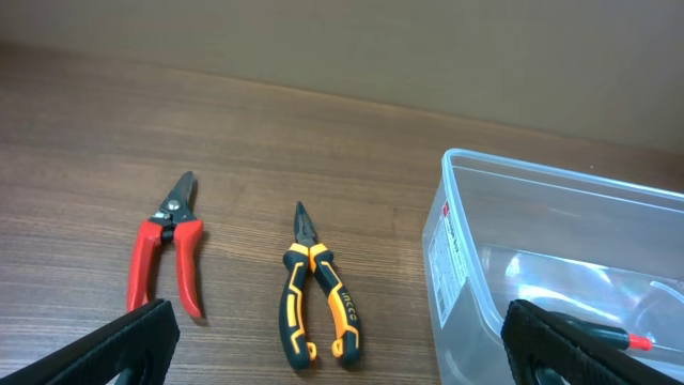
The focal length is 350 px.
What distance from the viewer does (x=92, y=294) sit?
248 millimetres

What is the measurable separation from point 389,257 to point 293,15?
15.87 inches

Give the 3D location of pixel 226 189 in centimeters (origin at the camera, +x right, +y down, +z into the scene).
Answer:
(-12.2, -0.4, 36.2)

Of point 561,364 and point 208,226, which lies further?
point 208,226

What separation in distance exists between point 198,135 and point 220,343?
277 millimetres

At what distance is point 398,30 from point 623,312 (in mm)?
461

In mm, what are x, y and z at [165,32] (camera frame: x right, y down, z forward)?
(-279, -253, 540)

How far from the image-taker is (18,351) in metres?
0.212

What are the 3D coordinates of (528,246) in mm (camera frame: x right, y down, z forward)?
(192, 55, 358)

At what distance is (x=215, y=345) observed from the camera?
9.34 inches

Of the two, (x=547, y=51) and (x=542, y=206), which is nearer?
(x=542, y=206)

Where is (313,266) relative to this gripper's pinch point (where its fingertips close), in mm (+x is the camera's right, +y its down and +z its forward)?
(-23, 27, 193)

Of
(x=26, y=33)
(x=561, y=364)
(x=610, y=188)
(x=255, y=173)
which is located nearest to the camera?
(x=561, y=364)

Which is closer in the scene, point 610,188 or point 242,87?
point 610,188

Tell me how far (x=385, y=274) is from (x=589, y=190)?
0.662 feet

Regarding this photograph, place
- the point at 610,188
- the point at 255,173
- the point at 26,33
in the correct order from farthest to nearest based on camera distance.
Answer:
1. the point at 26,33
2. the point at 255,173
3. the point at 610,188

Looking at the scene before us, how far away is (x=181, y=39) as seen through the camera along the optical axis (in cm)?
54.7

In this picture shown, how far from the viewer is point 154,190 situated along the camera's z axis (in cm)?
34.2

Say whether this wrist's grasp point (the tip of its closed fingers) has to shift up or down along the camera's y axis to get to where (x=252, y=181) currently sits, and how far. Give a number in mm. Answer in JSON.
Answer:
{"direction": "up", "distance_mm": 47}

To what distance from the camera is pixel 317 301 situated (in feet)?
0.916

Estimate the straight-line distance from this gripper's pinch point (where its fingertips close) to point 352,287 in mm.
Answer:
206

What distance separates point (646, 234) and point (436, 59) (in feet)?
1.231

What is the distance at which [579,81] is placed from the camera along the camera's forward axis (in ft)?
1.916

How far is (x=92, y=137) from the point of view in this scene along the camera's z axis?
38.8 centimetres

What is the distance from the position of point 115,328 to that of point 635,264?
0.464m

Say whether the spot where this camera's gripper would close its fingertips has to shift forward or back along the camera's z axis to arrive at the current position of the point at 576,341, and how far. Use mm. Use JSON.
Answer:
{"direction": "back", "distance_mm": 27}

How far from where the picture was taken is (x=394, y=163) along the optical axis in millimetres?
462
